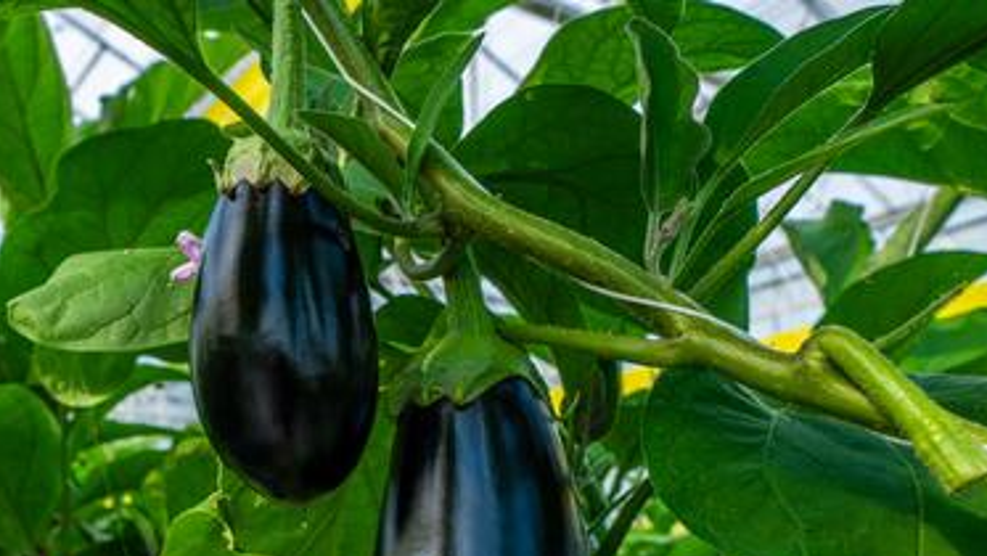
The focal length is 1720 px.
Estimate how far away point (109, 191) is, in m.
0.915
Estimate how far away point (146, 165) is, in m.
0.899
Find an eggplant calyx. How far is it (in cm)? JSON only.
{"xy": [461, 369], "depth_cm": 60.0}
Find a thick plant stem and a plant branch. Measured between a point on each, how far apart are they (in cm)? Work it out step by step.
Thick plant stem: pixel (908, 409), depth ≈ 50.6 cm
Plant branch: pixel (308, 162), depth ≈ 61.2 cm
Offset across the image ≈ 20.1 cm
Depth offset = 61.2 − 50.6 = 10.6 cm
Distance = √(offset across the image² + depth offset²) = √(20.1² + 10.6²) = 22.7 cm
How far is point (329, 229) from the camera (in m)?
0.621
